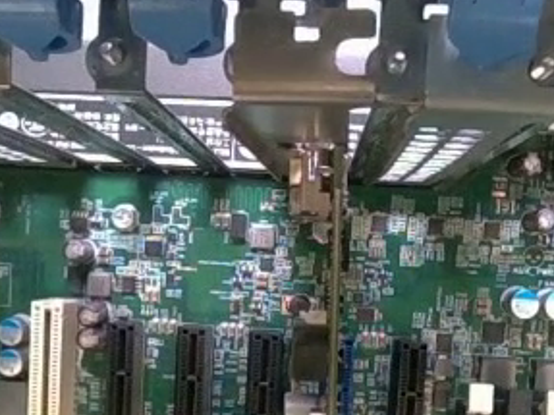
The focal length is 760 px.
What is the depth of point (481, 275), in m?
0.215
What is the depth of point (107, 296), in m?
0.222
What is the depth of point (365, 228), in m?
0.216
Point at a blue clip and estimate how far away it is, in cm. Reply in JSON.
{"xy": [176, 8], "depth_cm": 9.7}
